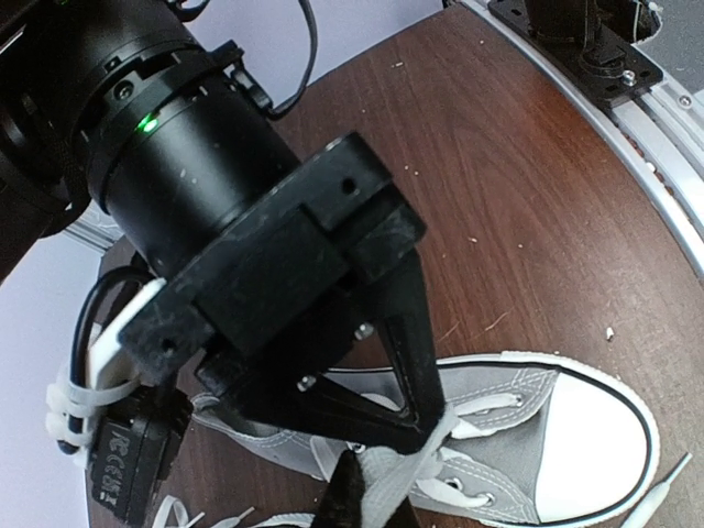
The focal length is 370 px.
Need depth of the surface at (519,374) from the camera. Tell me briefly.
The surface at (519,374) appears at a camera distance of 15.9 centimetres.
The surface at (410,327) is how far from the camera? Tell me briefly.
Measured from the camera, the surface at (410,327) is 10.5 centimetres away.
Can you tell if the surface at (360,52) is closer to the camera than the surface at (83,158)?
Nope
I want to know how far the surface at (519,99) is from the camera. Tell me briefly.
The estimated depth of the surface at (519,99) from the camera is 25.7 centimetres.
Along the viewing direction, how far away is the surface at (482,426)? Tell me briefly.
The surface at (482,426) has a depth from the camera of 14.9 centimetres.
Could you tell me how far apart the surface at (482,426) and the surface at (83,158) really are? Tell me briefly.
A string stretched from the surface at (482,426) to the surface at (83,158) would measure 18.1 centimetres.
What's the distance from my viewpoint to the surface at (333,178)? Tell me briefly.
The camera sees the surface at (333,178) at a depth of 6.7 centimetres.
